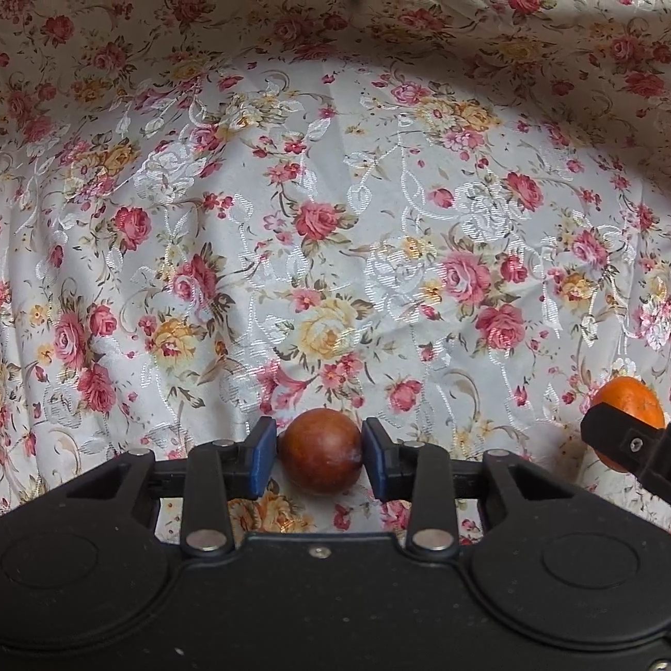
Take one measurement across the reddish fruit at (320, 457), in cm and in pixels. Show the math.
True size ≈ 3.3 cm
Edge pixels: (320, 408), (320, 494)
Size in the image = 494 - 408 = 86 px
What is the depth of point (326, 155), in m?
0.199
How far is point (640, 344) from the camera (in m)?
0.181
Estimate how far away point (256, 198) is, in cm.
19.3
